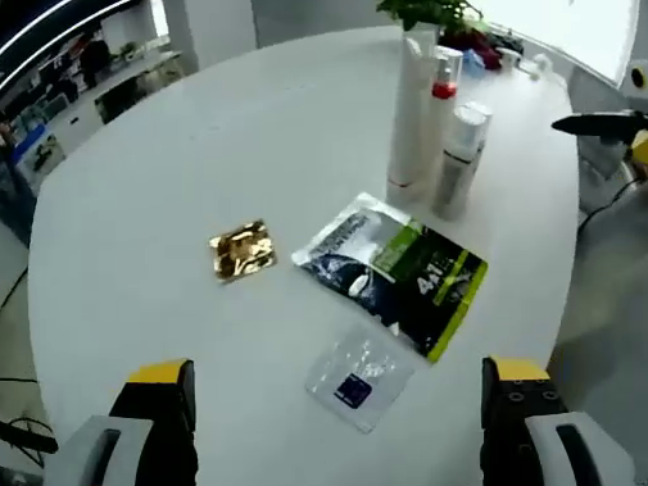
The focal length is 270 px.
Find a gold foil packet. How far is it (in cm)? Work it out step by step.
Pixel: (243, 249)
Edges: (213, 263), (271, 240)
Apparent size = sqrt((271 - 213)^2 + (263 - 240)^2) = 62 px
Real size: about 6.5 cm
Distance = focal length * real size / apparent size = 270 * 6.5 / 62 = 28.3 cm
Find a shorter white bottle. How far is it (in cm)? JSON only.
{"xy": [461, 158], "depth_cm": 21.4}
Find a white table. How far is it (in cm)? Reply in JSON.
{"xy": [150, 187], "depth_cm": 35.2}
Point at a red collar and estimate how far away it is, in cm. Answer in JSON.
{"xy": [444, 92], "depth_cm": 21.5}
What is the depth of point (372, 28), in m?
1.160
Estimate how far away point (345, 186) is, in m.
0.318
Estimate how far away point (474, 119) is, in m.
0.189
